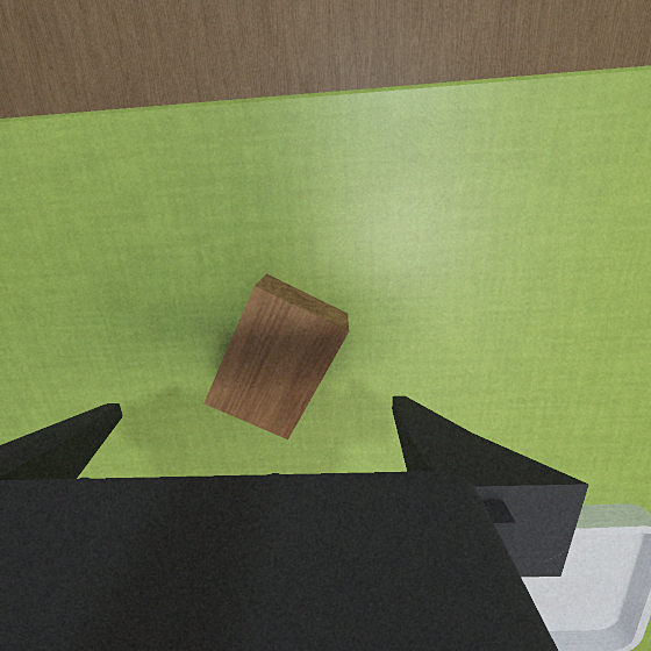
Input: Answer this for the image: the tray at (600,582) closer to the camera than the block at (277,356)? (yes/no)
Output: no
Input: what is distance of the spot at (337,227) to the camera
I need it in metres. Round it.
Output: Maybe 0.16 metres.
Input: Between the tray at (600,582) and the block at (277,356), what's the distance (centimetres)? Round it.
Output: About 28 centimetres, straight-line.
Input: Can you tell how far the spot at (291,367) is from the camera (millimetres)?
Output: 161 millimetres from the camera.
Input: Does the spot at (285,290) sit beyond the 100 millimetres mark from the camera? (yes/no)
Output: yes
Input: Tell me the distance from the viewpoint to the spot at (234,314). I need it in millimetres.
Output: I'd say 182 millimetres.
